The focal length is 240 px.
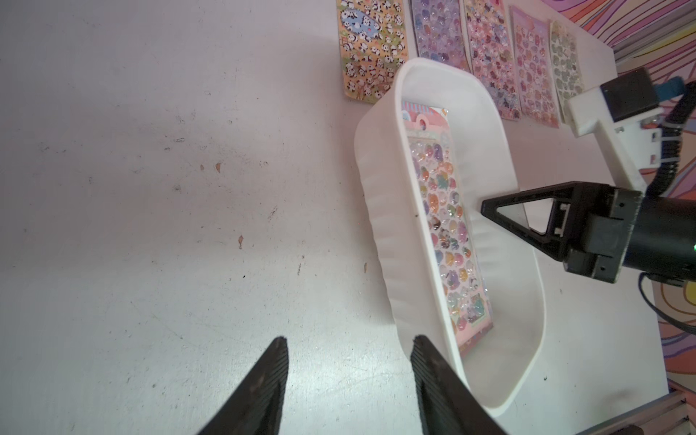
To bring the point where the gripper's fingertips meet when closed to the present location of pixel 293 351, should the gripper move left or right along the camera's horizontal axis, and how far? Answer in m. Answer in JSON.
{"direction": "left", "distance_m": 0.049}

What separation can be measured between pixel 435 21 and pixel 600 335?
53.0 cm

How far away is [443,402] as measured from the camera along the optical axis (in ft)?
0.221

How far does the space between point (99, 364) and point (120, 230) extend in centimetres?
8.6

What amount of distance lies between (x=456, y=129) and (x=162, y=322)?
32.6 centimetres

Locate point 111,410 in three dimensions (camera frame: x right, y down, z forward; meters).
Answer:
(-0.162, 0.126, 0.166)

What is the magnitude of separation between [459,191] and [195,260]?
0.886 ft

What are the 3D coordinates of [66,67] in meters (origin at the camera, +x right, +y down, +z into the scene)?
(-0.210, -0.102, 0.181)

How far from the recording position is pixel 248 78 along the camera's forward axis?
0.231 m

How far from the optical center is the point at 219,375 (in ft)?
0.628

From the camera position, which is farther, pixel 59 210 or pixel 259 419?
pixel 59 210

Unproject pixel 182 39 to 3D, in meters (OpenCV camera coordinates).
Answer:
(-0.146, -0.144, 0.214)

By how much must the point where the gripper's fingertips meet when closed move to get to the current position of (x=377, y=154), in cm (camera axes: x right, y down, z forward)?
(2.3, -9.4, 9.5)

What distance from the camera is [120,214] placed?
181 millimetres

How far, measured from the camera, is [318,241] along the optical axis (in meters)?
0.237

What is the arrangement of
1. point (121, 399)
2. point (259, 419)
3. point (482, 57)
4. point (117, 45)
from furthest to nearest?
point (482, 57) > point (117, 45) > point (121, 399) > point (259, 419)

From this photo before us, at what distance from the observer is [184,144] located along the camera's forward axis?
203 millimetres

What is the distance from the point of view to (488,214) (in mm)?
262

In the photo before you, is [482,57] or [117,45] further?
[482,57]

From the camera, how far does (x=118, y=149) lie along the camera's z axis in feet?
0.610

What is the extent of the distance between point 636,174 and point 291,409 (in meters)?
0.331

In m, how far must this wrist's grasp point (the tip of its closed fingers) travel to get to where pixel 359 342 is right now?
0.160

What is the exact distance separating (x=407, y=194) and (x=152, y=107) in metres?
0.214

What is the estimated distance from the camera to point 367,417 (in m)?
0.232

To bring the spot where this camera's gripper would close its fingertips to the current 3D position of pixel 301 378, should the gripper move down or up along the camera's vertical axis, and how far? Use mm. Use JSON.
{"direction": "down", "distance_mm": 86}

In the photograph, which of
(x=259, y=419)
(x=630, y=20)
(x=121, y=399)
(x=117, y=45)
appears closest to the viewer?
(x=259, y=419)

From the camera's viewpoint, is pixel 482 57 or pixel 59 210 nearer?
pixel 59 210
